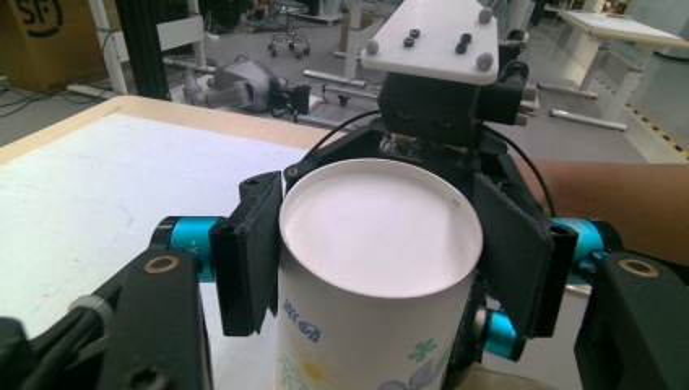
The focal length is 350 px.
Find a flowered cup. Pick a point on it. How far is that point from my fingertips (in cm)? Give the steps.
Where the fingertips would meet: at (374, 218), depth ≈ 11.4 cm
Flowered cup: at (374, 268), depth ≈ 8.3 cm
Ahead = object depth − fingertip depth = 8.3 − 11.4 = -3.1 cm
Right of the fingertips ≈ -0.3 cm
Down from the fingertips ≈ 1.0 cm
Straight-line distance = √(ahead² + right² + down²) = √((-3.1)² + (-0.3)² + 1.0²) = 3.3 cm
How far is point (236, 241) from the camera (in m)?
0.072
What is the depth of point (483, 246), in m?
0.096
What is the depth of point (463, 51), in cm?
13.4
